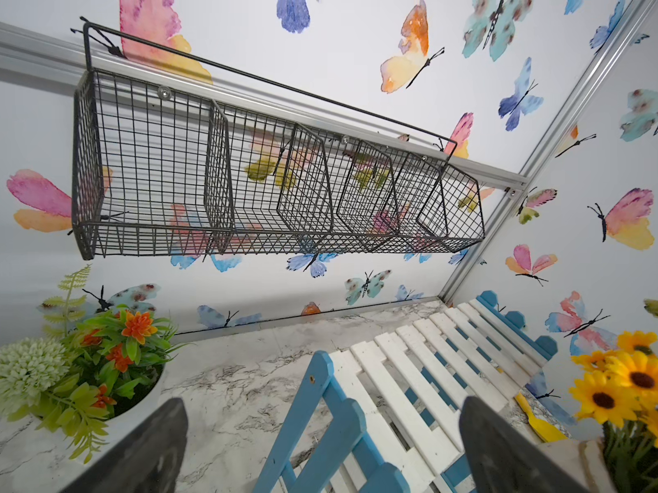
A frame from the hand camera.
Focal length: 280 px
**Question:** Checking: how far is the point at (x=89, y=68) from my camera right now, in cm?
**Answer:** Approximately 25 cm

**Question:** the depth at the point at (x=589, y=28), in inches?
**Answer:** Approximately 23 in

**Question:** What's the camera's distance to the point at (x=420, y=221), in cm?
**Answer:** Approximately 66 cm

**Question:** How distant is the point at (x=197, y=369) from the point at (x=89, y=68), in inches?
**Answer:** Approximately 16 in

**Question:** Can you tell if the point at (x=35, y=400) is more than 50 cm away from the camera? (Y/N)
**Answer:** N

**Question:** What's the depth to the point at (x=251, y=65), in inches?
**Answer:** Approximately 14 in

